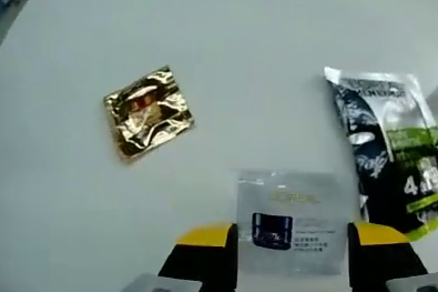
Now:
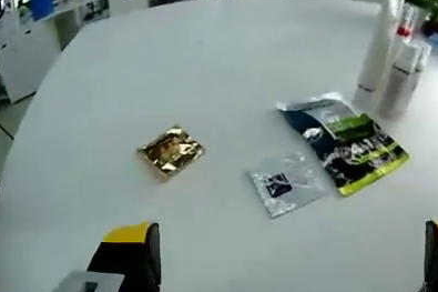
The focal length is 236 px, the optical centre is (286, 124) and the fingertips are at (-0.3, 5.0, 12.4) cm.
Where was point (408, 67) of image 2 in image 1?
out of view
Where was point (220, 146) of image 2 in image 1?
[218, 119]
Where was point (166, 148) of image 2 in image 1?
[140, 106]
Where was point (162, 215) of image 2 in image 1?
[109, 217]
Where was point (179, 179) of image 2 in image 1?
[146, 162]
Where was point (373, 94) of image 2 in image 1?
out of view
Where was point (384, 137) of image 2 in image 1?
out of view
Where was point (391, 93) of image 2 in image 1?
out of view
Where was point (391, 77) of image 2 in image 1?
out of view
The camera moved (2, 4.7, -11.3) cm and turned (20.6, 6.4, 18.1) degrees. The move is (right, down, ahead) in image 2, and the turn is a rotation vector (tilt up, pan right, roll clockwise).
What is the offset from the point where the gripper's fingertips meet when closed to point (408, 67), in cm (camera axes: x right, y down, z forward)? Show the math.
In image 1: out of view, so can't triangulate
Depth by eye ≈ 28.0 cm
Right of the camera ≈ 16.5 cm
Down from the camera ≈ -7.7 cm
From the fingertips = (right, down, depth) − fingertips = (16.5, -7.7, 28.0) − (-0.3, 5.0, 12.4) = (16.8, -12.7, 15.6) cm
Between the fingers? no
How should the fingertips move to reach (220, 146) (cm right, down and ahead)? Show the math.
In image 1: (218, 119)
Lens distortion: small
Corrected for the turn = (218, 119) rotated by (-20.6, -6.4, -18.1) degrees = (198, 237)
Shift in y = 237 − 146 = 91 px
Pixels from centre = 237 − 124 = 113 px
Depth = (focal length × move down − pixels from centre × move ahead) ÷ shift = (236 × 4.7 − 113 × (-11.3)) ÷ 91 = (1109.2 − (-1276.9)) ÷ 91 = 2386.1 ÷ 91 = 26.2 cm
Right of the camera ≈ -7.6 cm
Down from the camera ≈ 2.5 cm
From the fingertips = (right, down, depth) − fingertips = (-7.6, 2.5, 26.2) − (-0.3, 5.0, 12.4) = (-7.3, -2.5, 13.8) cm
Between the fingers? no
